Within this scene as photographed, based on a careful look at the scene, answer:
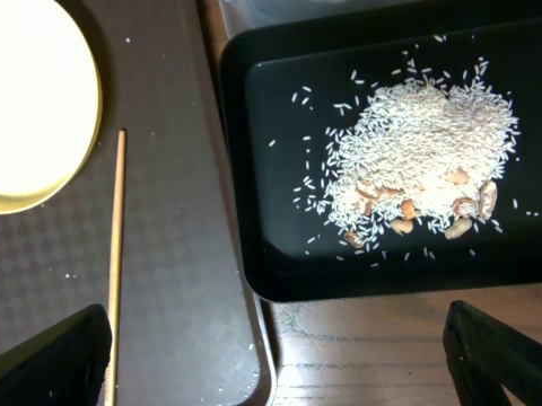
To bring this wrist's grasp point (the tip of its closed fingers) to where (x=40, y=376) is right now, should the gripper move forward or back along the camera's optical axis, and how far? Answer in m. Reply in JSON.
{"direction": "back", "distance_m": 0.028}

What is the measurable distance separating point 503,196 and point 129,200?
28.7 cm

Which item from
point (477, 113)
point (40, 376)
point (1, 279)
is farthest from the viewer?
point (1, 279)

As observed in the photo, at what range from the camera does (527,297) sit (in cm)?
27.0

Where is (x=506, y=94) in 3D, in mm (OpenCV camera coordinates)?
(168, -78, 259)

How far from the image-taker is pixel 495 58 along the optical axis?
258mm

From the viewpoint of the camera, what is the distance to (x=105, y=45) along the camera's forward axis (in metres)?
0.29

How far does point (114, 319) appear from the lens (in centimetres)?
31.0

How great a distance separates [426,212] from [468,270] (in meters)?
0.05

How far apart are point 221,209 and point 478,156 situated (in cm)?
19.5

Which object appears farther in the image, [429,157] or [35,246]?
[35,246]

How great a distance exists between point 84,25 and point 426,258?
0.33 meters

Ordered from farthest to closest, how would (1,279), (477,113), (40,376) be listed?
(1,279) → (477,113) → (40,376)

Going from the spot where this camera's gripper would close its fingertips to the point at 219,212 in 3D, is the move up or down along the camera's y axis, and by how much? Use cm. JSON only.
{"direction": "up", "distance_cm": 2.7}

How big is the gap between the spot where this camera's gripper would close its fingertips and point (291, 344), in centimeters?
21.6

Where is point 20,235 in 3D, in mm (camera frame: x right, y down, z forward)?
(-218, 28, 316)

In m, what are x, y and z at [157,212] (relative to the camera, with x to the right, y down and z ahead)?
(-0.093, 0.008, 0.299)

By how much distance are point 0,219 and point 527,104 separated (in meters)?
0.43

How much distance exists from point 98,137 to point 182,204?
0.09 m

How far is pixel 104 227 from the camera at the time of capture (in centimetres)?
30.6

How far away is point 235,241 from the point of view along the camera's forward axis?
0.29 meters

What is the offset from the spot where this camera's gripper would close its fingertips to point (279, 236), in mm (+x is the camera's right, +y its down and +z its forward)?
(7, -8, 193)

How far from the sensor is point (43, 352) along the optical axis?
2.71 inches

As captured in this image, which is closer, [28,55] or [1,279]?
[28,55]

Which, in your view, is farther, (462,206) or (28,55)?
(28,55)

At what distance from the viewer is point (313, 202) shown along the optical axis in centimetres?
28.2

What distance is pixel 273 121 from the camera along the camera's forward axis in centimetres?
28.2
